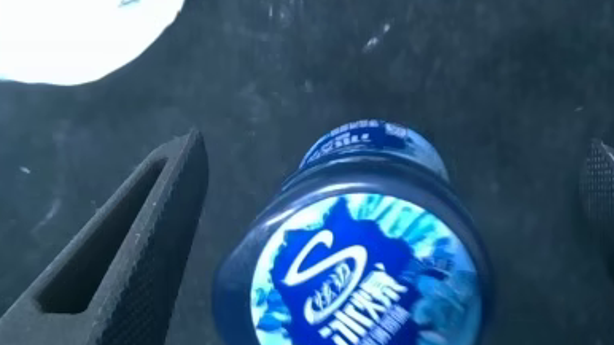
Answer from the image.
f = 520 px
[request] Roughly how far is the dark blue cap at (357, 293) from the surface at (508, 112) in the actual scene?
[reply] 9.2 centimeters
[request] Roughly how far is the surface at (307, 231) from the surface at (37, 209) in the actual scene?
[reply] 13.2 centimeters
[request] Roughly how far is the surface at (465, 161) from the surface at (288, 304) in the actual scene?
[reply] 8.9 centimeters
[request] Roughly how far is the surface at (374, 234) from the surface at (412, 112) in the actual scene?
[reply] 7.9 centimeters
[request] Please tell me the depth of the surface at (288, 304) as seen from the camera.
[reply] Around 9.2 centimeters.
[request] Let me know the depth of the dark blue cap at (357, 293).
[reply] Estimated at 9.0 centimeters.
